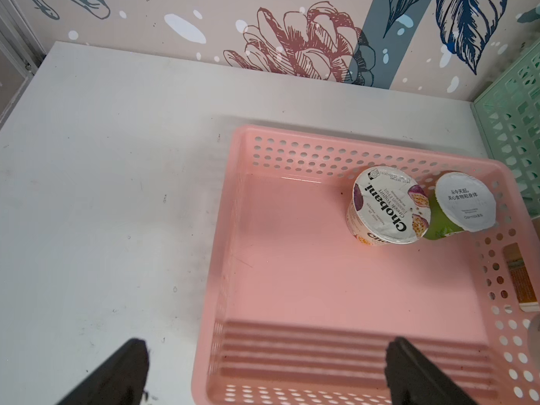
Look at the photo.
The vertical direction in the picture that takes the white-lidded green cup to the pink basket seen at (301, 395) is down.
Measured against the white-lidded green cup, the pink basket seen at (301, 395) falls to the left in the image.
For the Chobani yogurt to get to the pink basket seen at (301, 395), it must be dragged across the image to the left.
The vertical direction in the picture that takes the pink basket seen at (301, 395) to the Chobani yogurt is up.
